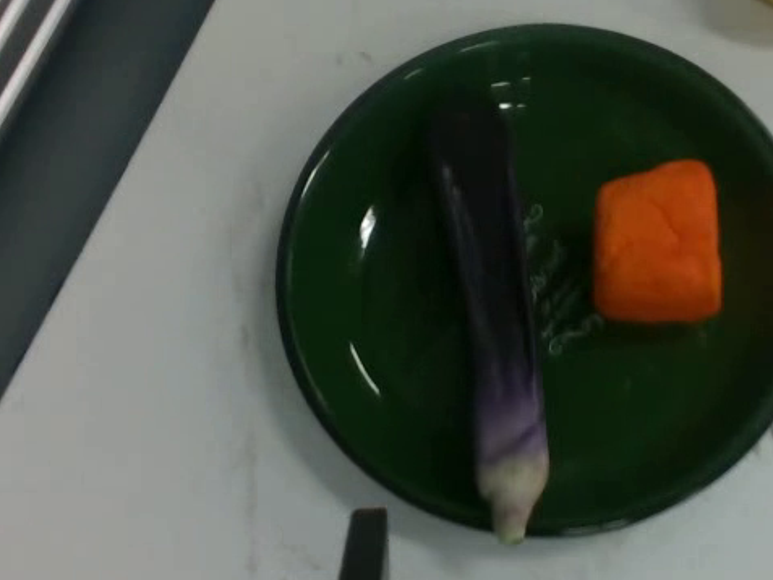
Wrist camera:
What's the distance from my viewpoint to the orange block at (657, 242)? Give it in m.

0.379 meters

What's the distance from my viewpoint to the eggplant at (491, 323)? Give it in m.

0.383 meters

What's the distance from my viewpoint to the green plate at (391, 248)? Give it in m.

0.435 meters

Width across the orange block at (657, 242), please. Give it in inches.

1.9 inches

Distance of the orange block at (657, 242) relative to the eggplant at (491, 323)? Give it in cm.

7.1 centimeters

